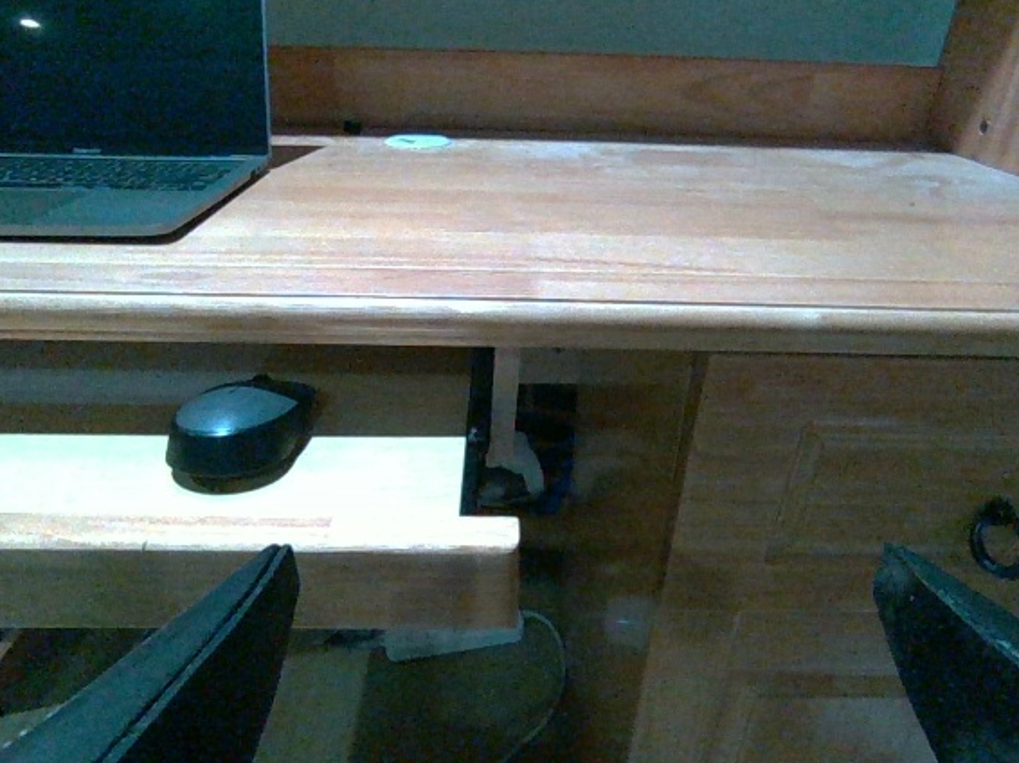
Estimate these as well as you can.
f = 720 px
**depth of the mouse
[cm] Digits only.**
33

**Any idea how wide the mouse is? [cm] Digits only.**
7

